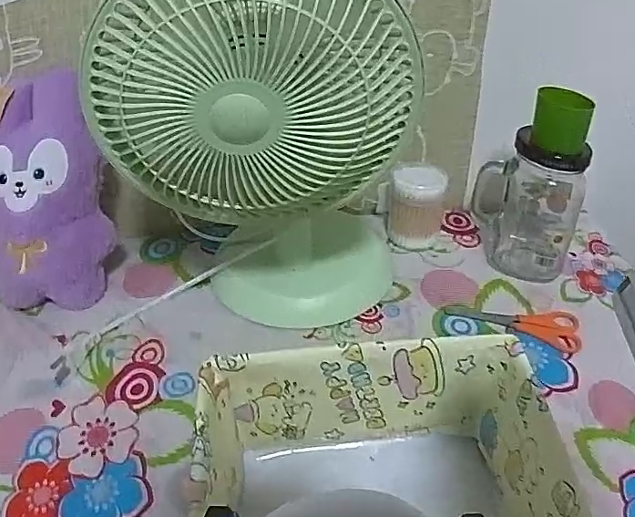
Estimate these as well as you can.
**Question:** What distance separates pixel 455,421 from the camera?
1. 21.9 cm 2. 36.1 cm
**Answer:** 2

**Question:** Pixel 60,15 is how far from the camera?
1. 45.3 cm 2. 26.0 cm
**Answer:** 1

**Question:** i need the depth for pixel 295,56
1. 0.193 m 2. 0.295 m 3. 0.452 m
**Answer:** 2

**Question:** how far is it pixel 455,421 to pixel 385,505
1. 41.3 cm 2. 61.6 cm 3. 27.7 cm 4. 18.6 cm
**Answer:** 3

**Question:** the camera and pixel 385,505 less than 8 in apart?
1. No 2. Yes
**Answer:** 2

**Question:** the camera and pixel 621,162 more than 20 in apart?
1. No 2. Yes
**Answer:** 2

